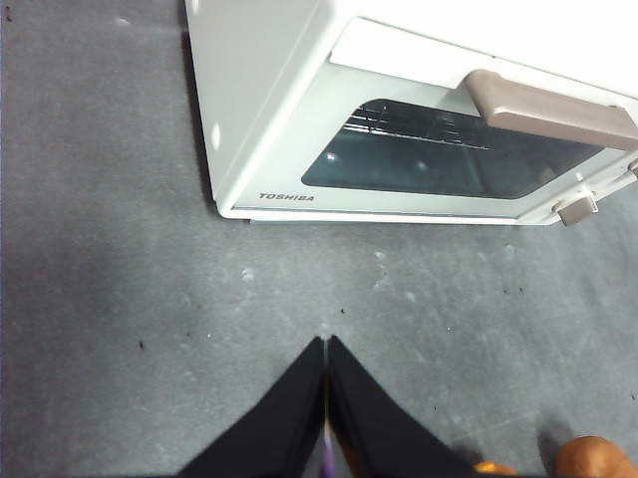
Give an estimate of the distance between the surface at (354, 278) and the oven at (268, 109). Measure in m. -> Approx. 0.19m.
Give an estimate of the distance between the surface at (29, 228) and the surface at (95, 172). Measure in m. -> Approx. 0.06m.
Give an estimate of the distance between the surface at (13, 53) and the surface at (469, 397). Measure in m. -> Approx. 0.44m.
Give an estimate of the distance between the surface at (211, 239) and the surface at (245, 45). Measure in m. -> Approx. 0.14m.
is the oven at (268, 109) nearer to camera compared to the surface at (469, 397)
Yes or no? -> Yes.
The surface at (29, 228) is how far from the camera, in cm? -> Approx. 28cm.
